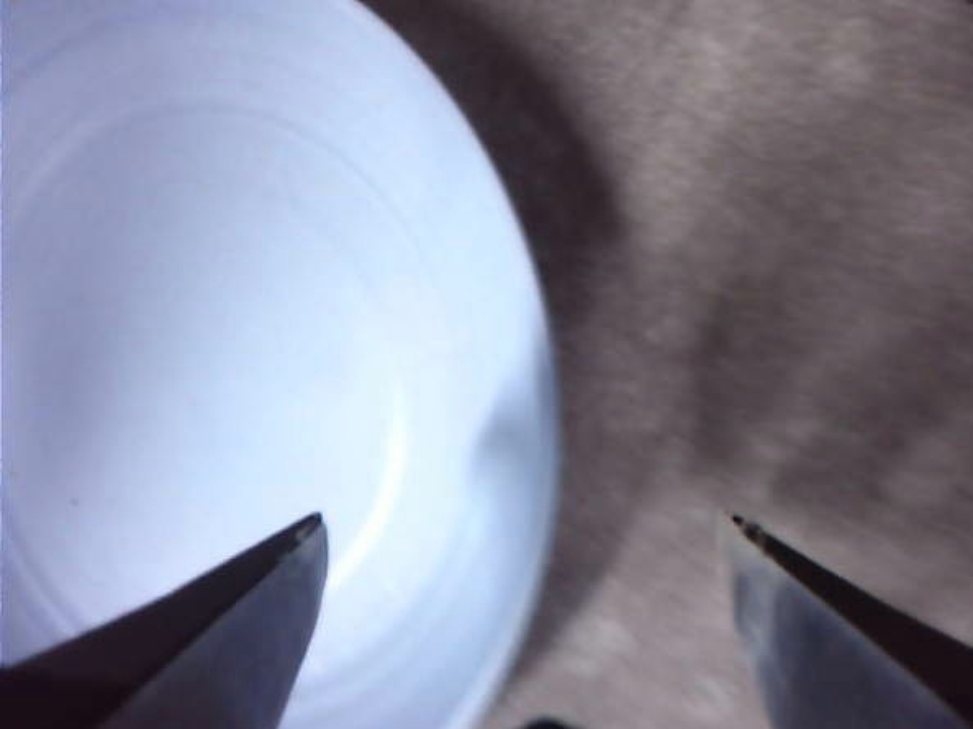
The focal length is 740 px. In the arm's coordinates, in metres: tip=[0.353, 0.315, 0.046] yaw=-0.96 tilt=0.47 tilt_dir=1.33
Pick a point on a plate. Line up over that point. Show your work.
Plate: pixel (274, 318)
Spot straight below the gripper: (542, 529)
Error right in the picture ≈ -0.073 m
Error up in the picture ≈ 0.041 m
Picture right, in the arm's axes = (cos(yaw), sin(yaw)) = (cos(-0.96), sin(-0.96)) = (0.574, -0.819)
Picture up, in the arm's axes = (-sin(yaw), cos(yaw)) = (0.819, 0.574)
Move = error right · picture right + error up · picture up = -0.073 · (0.574, -0.819) + 0.041 · (0.819, 0.574) = (-0.008, 0.083) m
New position = tip + move = (0.353, 0.315) + (-0.008, 0.083) = (0.345, 0.398) m
Length of the move = √((-0.008)² + 0.083²) = 0.083 m
Lined up to begin with (within 0.02 m)? 0.083 ≥ 0.02, so no
